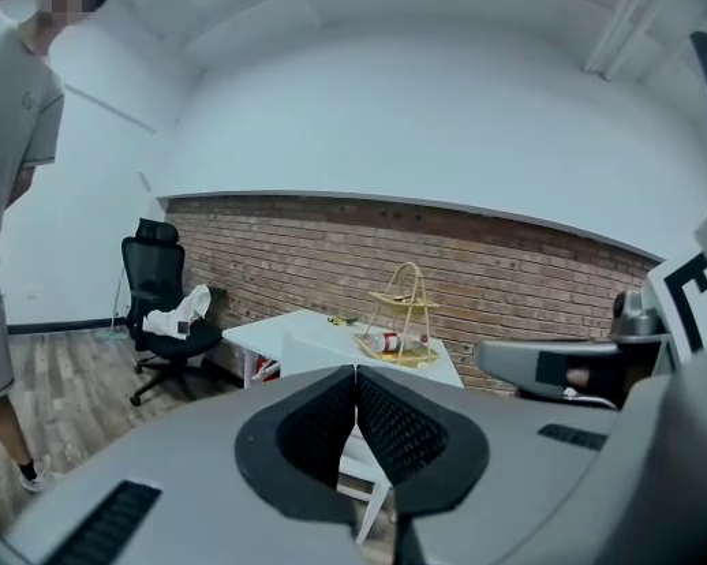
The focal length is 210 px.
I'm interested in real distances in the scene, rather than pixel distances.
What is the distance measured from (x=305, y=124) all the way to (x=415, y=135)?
0.681 m

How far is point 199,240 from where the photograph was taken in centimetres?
146.7

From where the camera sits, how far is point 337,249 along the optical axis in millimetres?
1139

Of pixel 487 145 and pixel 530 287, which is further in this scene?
pixel 530 287

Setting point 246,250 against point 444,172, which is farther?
point 246,250

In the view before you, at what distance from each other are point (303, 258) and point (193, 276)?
1.105 m

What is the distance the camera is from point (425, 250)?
101.3 centimetres

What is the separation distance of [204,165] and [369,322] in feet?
5.720

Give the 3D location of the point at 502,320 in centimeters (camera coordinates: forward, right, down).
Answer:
(91.2, 75.3, 20.2)

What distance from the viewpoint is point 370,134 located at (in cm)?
94.3

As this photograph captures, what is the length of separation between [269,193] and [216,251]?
2.216ft

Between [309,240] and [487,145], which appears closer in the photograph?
[487,145]

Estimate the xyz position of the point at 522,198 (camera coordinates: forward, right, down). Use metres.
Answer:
(0.758, 0.791, -0.378)

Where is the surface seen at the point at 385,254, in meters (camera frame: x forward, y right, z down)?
(1.068, 0.169, -0.146)

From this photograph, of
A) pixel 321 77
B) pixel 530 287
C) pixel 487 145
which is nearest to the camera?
pixel 487 145

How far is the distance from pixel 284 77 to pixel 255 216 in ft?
3.700

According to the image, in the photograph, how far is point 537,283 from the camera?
857 millimetres

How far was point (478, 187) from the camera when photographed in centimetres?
81.4

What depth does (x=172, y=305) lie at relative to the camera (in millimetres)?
1196

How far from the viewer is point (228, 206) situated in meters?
1.372

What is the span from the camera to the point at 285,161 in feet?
3.553

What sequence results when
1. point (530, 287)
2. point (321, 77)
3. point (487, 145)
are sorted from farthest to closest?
point (321, 77), point (530, 287), point (487, 145)

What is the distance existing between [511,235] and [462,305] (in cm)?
44.4
